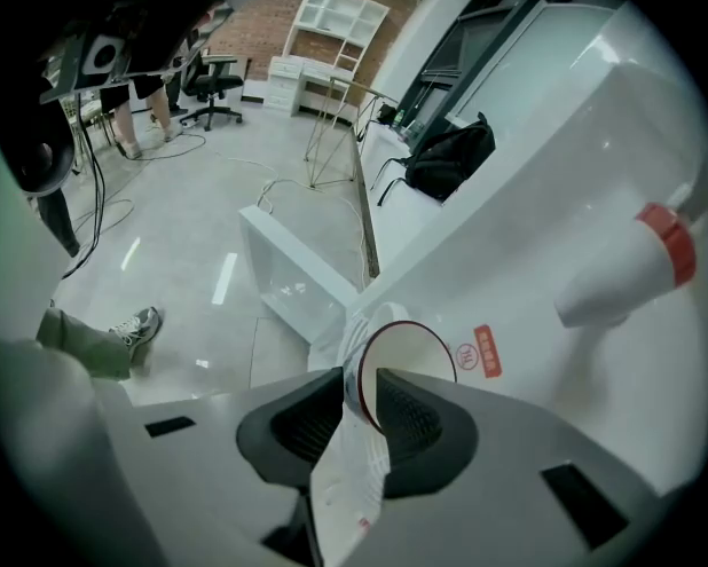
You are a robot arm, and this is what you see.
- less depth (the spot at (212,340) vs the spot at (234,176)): the spot at (212,340)
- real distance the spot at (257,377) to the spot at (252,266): 35.6 centimeters
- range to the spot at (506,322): 9.9 centimeters
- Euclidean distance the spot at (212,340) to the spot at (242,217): 44.6 centimeters
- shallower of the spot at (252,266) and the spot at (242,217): the spot at (242,217)
